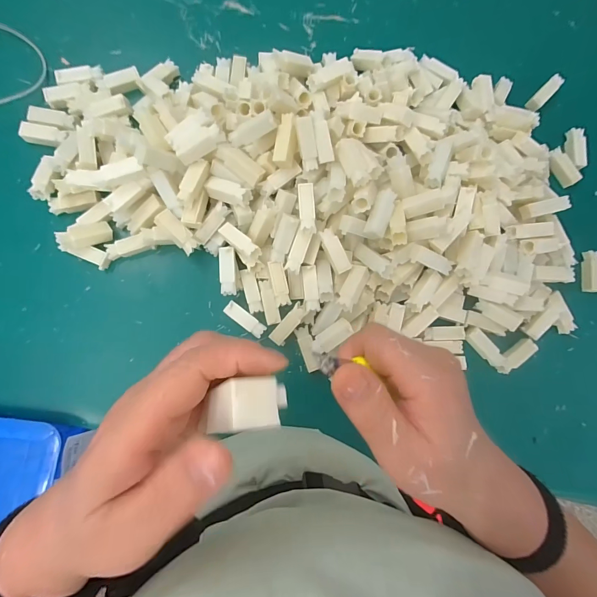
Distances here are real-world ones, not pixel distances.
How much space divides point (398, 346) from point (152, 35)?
599mm

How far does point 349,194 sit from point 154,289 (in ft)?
0.980

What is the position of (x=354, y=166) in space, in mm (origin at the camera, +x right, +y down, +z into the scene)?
(72, -169, 442)

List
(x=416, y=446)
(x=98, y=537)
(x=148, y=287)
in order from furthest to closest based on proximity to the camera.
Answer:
(x=148, y=287) > (x=416, y=446) > (x=98, y=537)

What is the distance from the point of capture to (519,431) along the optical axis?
0.507m

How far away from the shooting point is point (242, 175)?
17.06 inches

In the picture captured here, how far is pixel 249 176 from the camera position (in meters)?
0.432

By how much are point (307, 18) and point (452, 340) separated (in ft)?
1.759

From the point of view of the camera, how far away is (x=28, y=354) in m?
0.458

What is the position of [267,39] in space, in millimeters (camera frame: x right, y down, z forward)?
(-47, -398, 532)

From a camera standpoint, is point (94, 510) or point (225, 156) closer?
point (94, 510)

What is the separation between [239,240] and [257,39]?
1.088 ft

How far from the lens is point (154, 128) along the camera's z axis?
0.434 m

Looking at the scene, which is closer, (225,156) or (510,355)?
(225,156)

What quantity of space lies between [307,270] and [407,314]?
0.501ft

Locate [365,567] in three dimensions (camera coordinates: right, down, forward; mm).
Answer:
(33, 132, 170)

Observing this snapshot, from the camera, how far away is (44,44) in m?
0.494

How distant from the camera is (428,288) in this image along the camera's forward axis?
46.9 centimetres

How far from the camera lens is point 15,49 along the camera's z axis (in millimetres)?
486

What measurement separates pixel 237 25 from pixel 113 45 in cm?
18.6

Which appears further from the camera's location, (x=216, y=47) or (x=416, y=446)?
(x=216, y=47)

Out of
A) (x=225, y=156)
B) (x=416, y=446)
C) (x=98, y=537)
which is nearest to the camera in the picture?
(x=98, y=537)

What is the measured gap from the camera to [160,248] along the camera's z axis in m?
0.484
